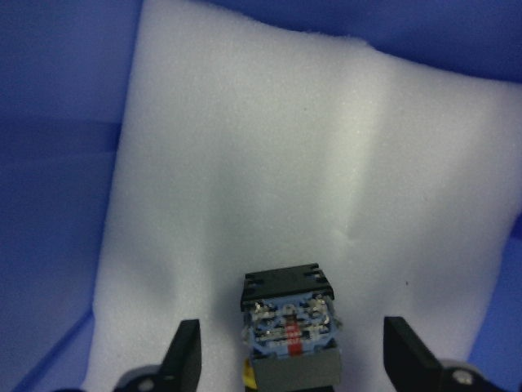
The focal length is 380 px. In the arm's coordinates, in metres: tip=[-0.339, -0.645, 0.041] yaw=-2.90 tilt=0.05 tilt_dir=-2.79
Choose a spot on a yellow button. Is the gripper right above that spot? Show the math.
Yellow button: at (289, 343)
Where the gripper would land: (290, 333)
Error right in the image: about -0.002 m
Error up in the image: about 0.007 m, after correcting for the viewing angle (in raw pixels, the point is below the landing spot)
Image right, in the arm's axes = (cos(yaw), sin(yaw)) = (cos(-2.90), sin(-2.90)) = (-0.971, -0.239)
Image up, in the arm's axes = (-sin(yaw), cos(yaw)) = (0.239, -0.971)
Move = error right * image right + error up * image up = -0.002 * (-0.971, -0.239) + 0.007 * (0.239, -0.971) = (0.004, -0.006) m
Goal = tip + move = (-0.339, -0.645) + (0.004, -0.006) = (-0.335, -0.651) m
Length of the move = sqrt(0.004^2 + (-0.006)^2) = 0.007 m
Lined up (within 0.02 m)? 0.007 < 0.02, so yes
